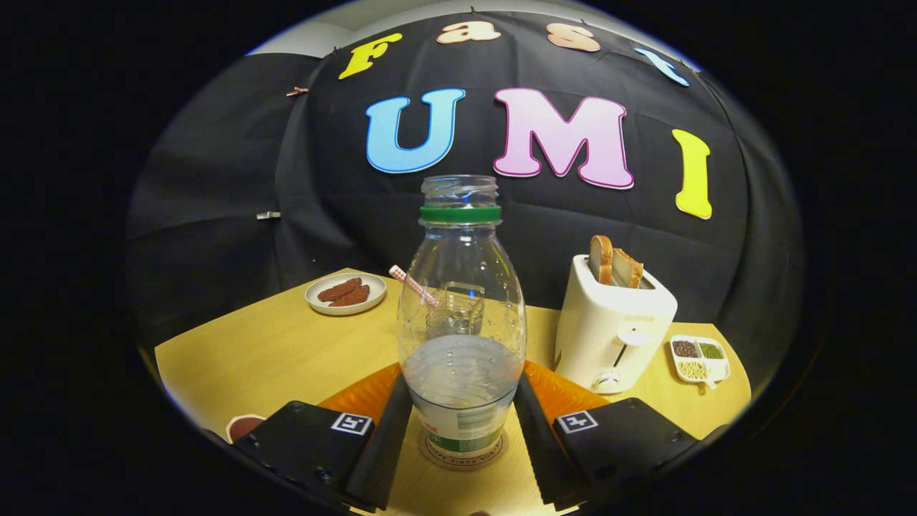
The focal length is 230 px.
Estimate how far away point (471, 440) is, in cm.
10.1
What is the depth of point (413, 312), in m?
0.091
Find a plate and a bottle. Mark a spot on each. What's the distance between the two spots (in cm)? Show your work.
Plate: at (323, 307), depth ≈ 41.9 cm
Bottle: at (463, 317), depth ≈ 8.6 cm
Gap in the image plane ≈ 30.4 cm
Depth gap = 41.9 - 8.6 = 33.3 cm
Straight-line distance = √(gap in the image plane² + depth gap²) = √(30.4² + 33.3²) = 45.1 cm
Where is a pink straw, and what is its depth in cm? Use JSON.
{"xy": [396, 271], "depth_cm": 27.7}
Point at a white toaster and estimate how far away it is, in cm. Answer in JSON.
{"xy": [616, 317], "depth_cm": 18.8}
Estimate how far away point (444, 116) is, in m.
0.501
